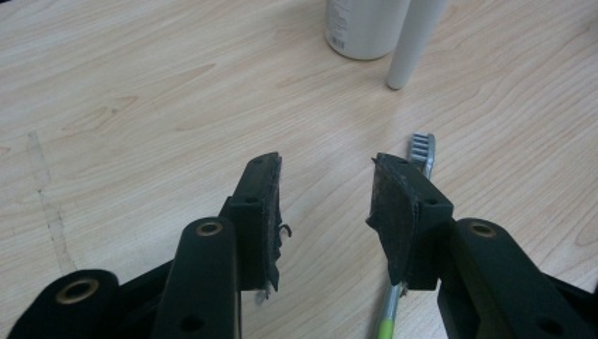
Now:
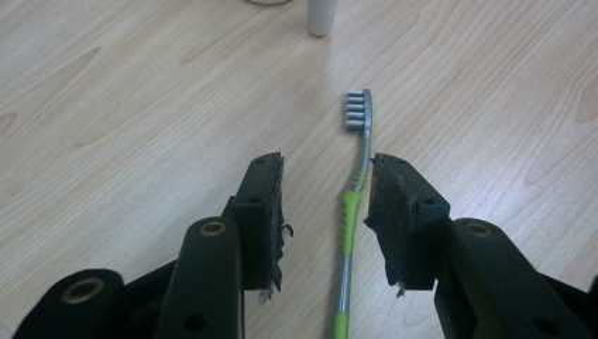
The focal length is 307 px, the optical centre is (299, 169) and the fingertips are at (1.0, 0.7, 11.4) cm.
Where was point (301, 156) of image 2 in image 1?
[363, 178]
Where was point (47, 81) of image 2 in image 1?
[168, 79]
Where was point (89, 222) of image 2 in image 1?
[170, 190]
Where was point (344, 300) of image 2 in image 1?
[391, 310]
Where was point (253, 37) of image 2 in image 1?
[338, 79]
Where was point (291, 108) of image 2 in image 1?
[362, 137]
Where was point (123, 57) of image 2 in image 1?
[231, 73]
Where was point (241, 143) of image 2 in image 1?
[316, 155]
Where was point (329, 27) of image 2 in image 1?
[403, 84]
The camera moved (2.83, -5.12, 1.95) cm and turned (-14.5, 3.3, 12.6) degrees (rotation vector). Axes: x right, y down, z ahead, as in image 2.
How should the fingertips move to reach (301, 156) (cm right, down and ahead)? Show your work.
Match in image 1: (363, 178)
Lens distortion: small
Corrected for the turn = (363, 178) rotated by (14.5, -3.3, -12.6) degrees = (338, 87)
Parallax in y = 87 − 156 = -69 px
Pixels from centre = 87 − 169 = -82 px
Depth = (focal length × move down − pixels from centre × move ahead) / parallax = (307 × (-5.12) − (-82) × 1.95) / (-69) = (-1571.84 − (-159.9)) / (-69) = -1411.94 / (-69) = 20.5 cm
Right of the camera = (x − centre x) × depth / focal length = (301 − 299) × 20.5 / 307 = 0.1 cm
Down from the camera = (y − centre y) × depth / focal length = (156 − 169) × 20.5 / 307 = -0.9 cm
From the fingertips = (right, down, depth) − fingertips = (0.1, -0.9, 20.5) − (1.0, 0.7, 11.4) = (-0.9, -1.6, 9.1) cm
Between the fingers? no
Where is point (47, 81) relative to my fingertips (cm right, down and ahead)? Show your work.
Match in image 1: (168, 79)
Lens distortion: small
Corrected for the turn = (168, 79) rotated by (14.5, -3.3, -12.6) degrees = (103, 21)
Parallax in y = 21 − 81 = -60 px
Pixels from centre = 21 − 169 = -148 px
Depth = (focal length × move down − pixels from centre × move ahead) / parallax = (307 × (-5.12) − (-148) × 1.95) / (-60) = (-1571.84 − (-288.6)) / (-60) = -1283.24 / (-60) = 21.4 cm
Right of the camera ≈ -17.8 cm
Down from the camera ≈ -6.2 cm
From the fingertips = (right, down, depth) − fingertips = (-17.8, -6.2, 21.4) − (1.0, 0.7, 11.4) = (-18.8, -6.9, 10.0) cm
Between the fingers? no
